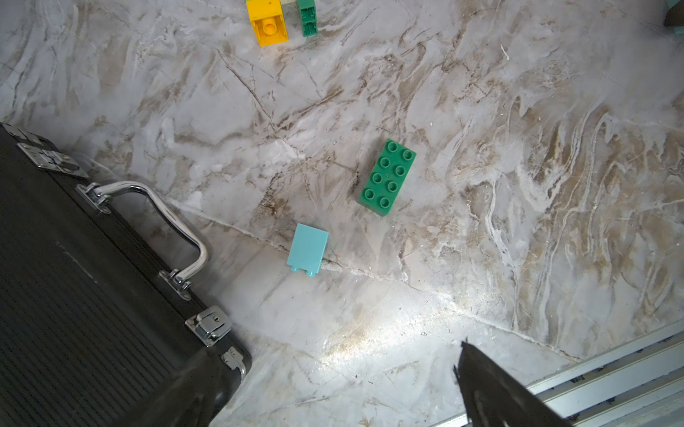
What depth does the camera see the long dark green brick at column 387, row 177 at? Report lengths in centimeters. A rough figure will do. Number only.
23
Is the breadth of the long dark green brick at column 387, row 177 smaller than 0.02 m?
No.
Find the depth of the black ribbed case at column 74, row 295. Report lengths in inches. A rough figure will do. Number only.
7
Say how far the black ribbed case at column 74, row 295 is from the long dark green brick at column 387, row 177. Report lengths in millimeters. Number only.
263
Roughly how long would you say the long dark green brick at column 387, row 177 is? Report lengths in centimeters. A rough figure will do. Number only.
7
